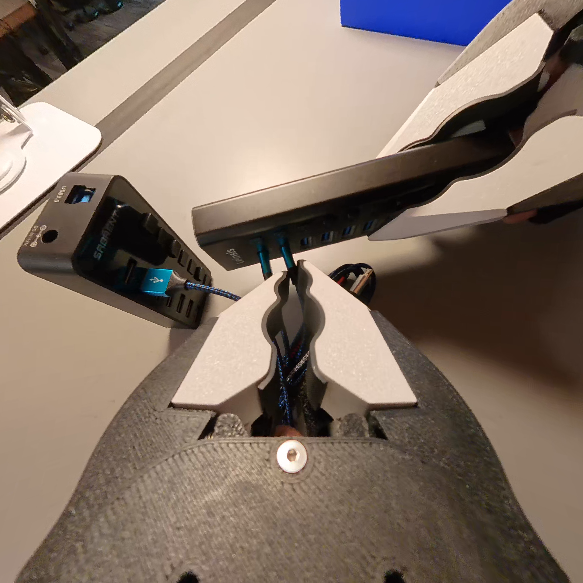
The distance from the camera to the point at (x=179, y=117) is 28.9 centimeters.
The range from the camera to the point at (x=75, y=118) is 30.6 centimeters.
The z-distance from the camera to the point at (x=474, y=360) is 15.8 centimeters.
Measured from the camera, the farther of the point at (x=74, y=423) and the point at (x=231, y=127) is the point at (x=231, y=127).
